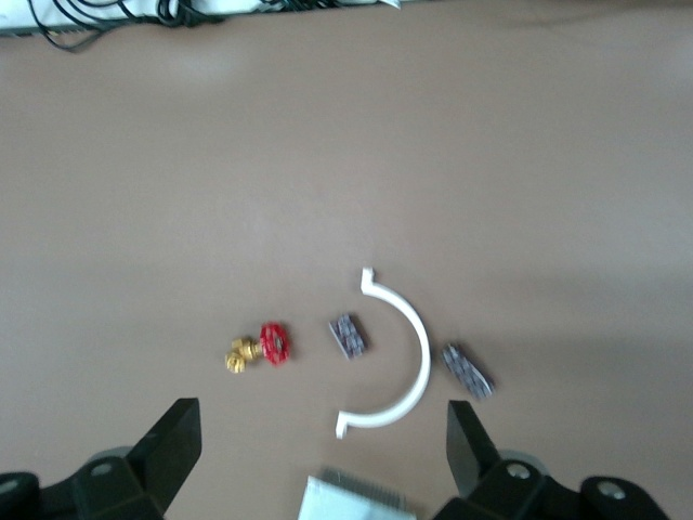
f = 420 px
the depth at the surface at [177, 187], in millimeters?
550 millimeters
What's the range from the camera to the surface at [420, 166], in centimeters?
48.9 centimeters
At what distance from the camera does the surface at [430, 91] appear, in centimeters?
48.4 centimeters
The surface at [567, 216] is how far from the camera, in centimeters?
45.9 centimeters
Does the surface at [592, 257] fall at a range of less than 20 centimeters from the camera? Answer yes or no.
No
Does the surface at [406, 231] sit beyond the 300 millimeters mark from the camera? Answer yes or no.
Yes
